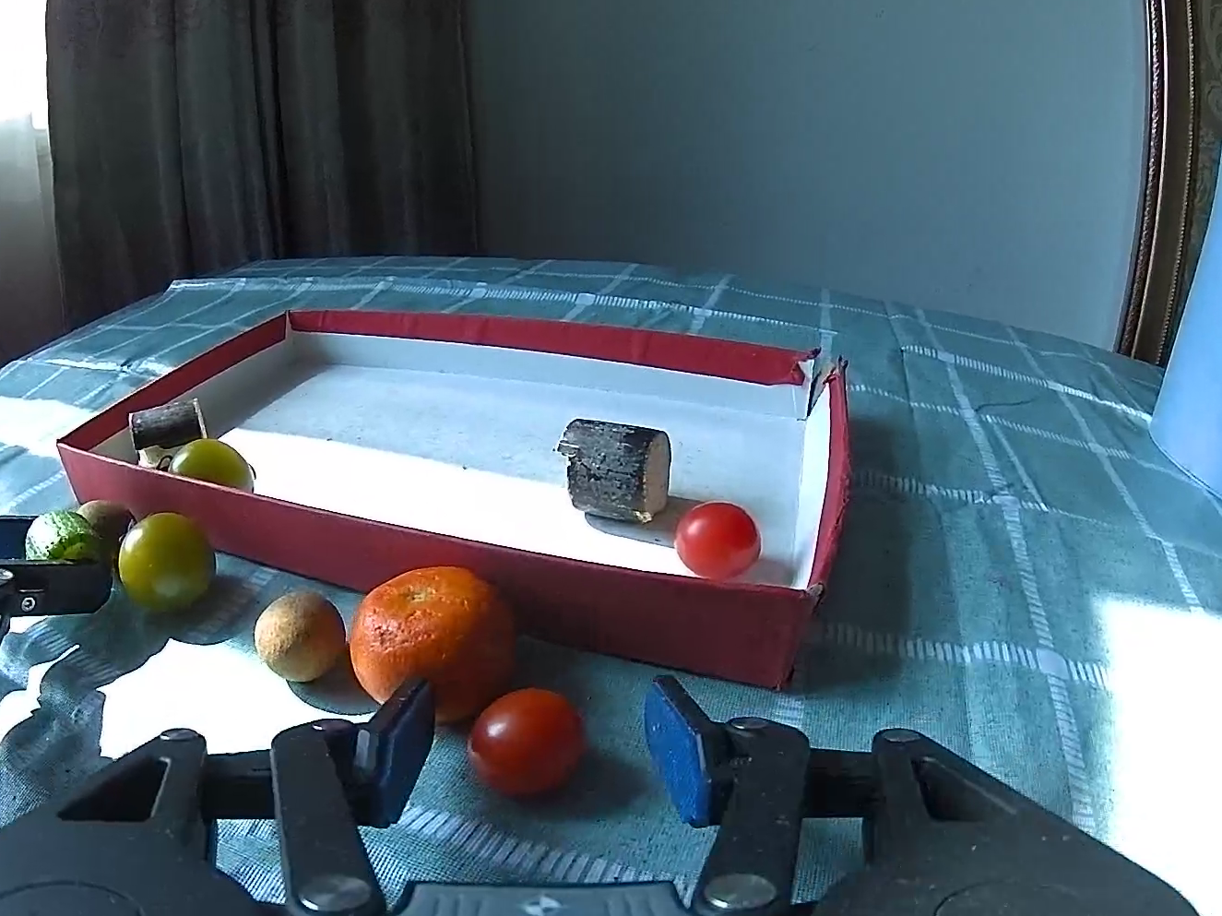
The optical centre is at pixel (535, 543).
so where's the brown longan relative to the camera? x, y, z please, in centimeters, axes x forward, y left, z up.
18.3, 6.7, -3.1
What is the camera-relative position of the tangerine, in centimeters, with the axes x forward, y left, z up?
16.5, 2.6, -2.7
